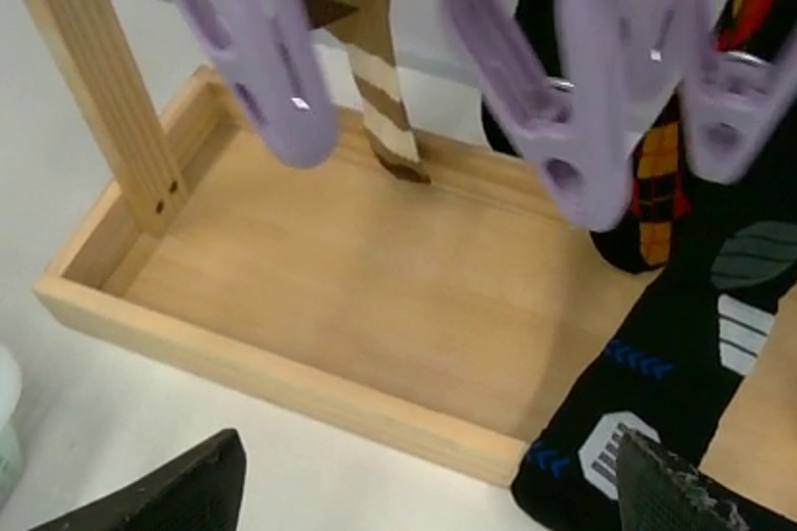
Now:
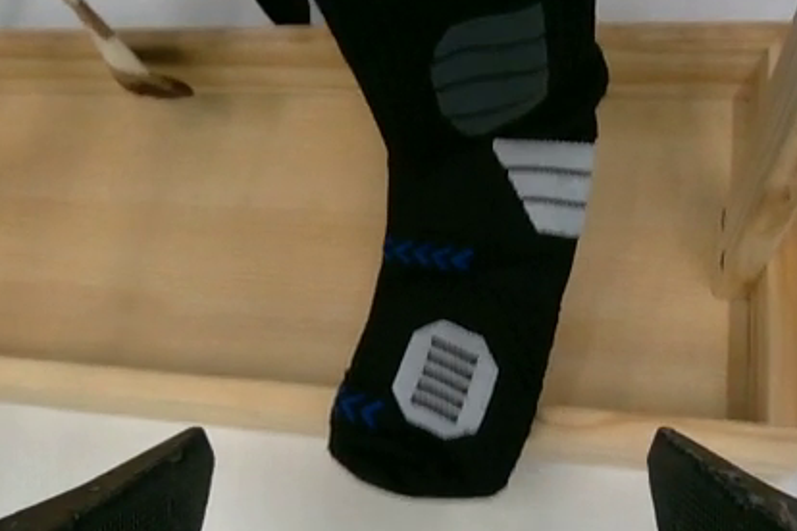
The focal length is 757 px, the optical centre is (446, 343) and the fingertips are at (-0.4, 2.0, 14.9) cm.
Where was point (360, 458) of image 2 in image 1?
[540, 499]
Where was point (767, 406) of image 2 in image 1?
out of view
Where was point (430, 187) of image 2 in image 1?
[660, 314]
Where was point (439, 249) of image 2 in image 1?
[648, 358]
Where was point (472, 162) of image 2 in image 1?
[699, 305]
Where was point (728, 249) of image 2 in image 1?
out of view
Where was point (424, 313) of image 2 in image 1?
[617, 402]
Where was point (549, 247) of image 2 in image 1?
[724, 378]
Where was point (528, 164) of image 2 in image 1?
[733, 317]
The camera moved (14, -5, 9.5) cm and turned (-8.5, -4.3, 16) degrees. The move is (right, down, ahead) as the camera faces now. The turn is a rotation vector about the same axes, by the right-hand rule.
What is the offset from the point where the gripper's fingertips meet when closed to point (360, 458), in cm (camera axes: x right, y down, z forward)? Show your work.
In image 1: (540, 499)
Lens distortion: small
Corrected for the turn = (540, 499) rotated by (8.5, 4.3, -16) degrees = (620, 348)
Shift in x = 620 - 360 = 260 px
Pixels from centre = 620 - 446 = 174 px
Depth = (focal length · move right - pixels from centre · move ahead) / shift = (757 · 14 - 174 · 9.5) / 260 = (10598 - 1653) / 260 = 8945 / 260 = 34.4 cm
Right of the camera = (x - centre x) · depth / focal length = (360 - 446) · 34.4 / 757 = -3.9 cm
Down from the camera = (y - centre y) · depth / focal length = (458 - 343) · 34.4 / 757 = 5.2 cm
From the fingertips = (right, down, depth) - fingertips = (-3.9, 5.2, 34.4) - (-0.4, 2.0, 14.9) = (-3.5, 3.2, 19.5) cm
Between the fingers? no
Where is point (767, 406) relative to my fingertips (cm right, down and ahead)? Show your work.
In image 1: out of view, so can't triangulate
Depth ≈ 33.5 cm
Right of the camera = (x - centre x) · depth / focal length = (767 - 446) · 33.5 / 757 = 14.2 cm
Down from the camera = (y - centre y) · depth / focal length = (406 - 343) · 33.5 / 757 = 2.8 cm
From the fingertips = (right, down, depth) - fingertips = (14.2, 2.8, 33.5) - (-0.4, 2.0, 14.9) = (14.6, 0.8, 18.6) cm
Between the fingers? no
